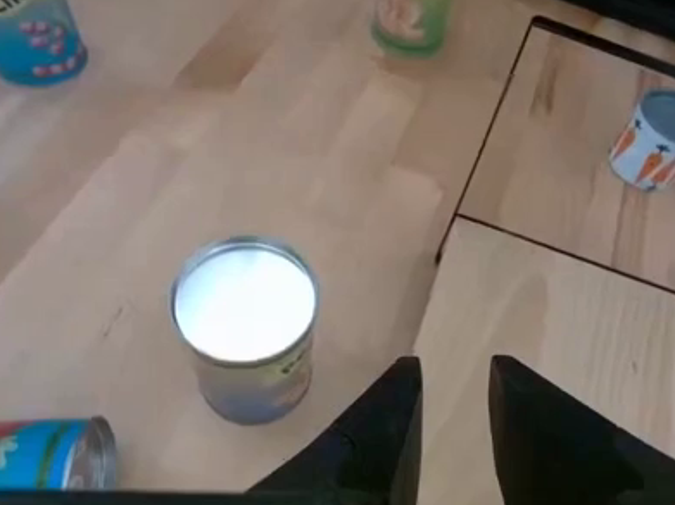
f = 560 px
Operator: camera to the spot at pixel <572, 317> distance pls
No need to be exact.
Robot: approx. 13in
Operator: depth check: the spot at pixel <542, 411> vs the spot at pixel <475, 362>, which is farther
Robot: the spot at pixel <475, 362>
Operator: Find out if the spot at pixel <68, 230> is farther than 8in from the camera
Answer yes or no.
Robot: yes
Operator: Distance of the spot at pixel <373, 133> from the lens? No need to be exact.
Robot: approx. 18in
